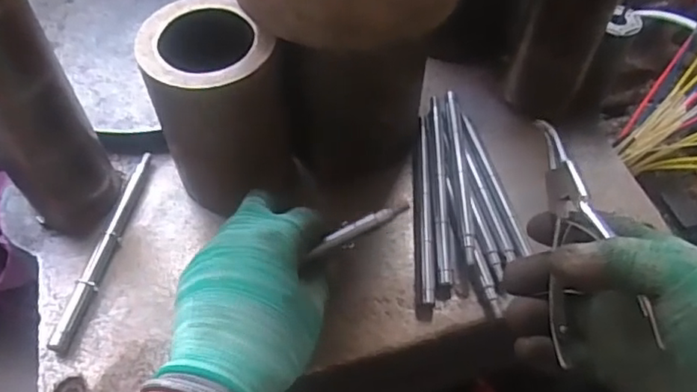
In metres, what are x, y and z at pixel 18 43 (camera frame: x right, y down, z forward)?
(-0.187, -0.086, 0.336)

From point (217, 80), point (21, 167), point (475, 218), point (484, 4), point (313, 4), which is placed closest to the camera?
point (313, 4)

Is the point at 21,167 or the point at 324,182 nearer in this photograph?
the point at 21,167

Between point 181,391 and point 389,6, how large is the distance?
234mm

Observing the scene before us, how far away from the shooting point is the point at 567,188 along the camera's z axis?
0.342 m

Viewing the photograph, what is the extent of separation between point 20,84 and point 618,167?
0.436 meters

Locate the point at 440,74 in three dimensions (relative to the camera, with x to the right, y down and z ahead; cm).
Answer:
(8.6, -11.3, 55.4)

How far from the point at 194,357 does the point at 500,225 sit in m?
0.240

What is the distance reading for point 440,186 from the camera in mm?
452

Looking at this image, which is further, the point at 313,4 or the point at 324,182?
the point at 324,182

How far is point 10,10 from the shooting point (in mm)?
323

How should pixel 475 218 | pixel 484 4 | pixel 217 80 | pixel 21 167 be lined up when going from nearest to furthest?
1. pixel 217 80
2. pixel 21 167
3. pixel 475 218
4. pixel 484 4

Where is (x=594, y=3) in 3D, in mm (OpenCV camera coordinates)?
(176, -138, 425)

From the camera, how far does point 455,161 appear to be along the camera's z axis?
0.464 m

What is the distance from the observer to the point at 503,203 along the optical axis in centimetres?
45.5

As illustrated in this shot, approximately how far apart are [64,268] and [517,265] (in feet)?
1.036

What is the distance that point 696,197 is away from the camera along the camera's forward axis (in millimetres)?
575

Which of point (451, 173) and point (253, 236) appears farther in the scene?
point (451, 173)

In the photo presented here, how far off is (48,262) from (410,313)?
0.263m

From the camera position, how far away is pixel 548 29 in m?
0.455

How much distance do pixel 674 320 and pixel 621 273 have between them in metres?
0.031

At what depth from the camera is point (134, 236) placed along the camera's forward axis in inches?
17.50

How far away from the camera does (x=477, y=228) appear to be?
0.440 m
